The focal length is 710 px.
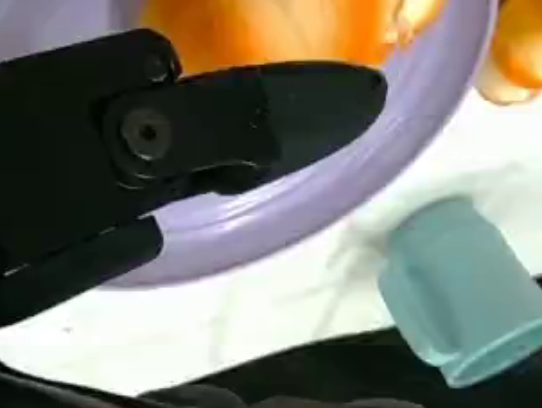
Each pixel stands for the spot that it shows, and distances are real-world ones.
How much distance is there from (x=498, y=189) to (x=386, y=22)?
27.4cm

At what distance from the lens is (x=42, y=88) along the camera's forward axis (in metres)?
0.081

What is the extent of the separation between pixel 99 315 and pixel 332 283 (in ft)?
0.529

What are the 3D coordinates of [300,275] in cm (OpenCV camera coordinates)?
(1.8, 4.5, 43.5)

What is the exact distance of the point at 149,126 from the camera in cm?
8.9

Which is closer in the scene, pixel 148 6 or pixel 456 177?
pixel 148 6

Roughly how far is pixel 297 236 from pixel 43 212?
26.2 centimetres

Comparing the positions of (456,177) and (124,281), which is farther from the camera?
(456,177)

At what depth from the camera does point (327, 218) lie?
0.338 metres

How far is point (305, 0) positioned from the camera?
197 mm

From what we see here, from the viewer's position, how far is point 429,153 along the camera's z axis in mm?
383

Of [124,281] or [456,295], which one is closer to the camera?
[124,281]

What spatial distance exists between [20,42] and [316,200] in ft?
0.555

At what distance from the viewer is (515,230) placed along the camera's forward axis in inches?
21.04

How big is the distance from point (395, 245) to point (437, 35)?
17.6cm

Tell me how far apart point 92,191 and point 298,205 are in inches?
9.96

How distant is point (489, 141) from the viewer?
1.310 ft

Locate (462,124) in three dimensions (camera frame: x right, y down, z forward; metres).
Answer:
(0.100, -0.041, 0.374)

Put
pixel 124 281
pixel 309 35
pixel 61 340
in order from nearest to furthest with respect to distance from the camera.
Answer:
pixel 309 35, pixel 124 281, pixel 61 340

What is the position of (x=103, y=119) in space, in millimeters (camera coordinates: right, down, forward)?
(-20, -10, 85)

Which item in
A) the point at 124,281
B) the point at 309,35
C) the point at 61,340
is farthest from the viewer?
the point at 61,340

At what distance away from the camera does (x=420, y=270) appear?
414 millimetres

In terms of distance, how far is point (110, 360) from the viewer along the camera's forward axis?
1.367 ft
